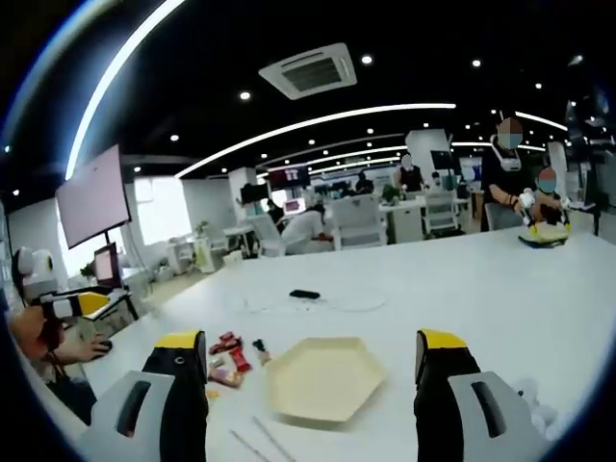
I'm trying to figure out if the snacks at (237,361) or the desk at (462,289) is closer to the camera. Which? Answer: The snacks
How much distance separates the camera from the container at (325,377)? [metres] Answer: 0.310 m
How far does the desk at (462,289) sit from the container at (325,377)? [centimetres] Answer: 45.8 cm
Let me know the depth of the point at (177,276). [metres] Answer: 4.029 m
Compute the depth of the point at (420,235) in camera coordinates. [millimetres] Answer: 2535 mm
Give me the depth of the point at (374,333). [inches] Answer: 16.3 in
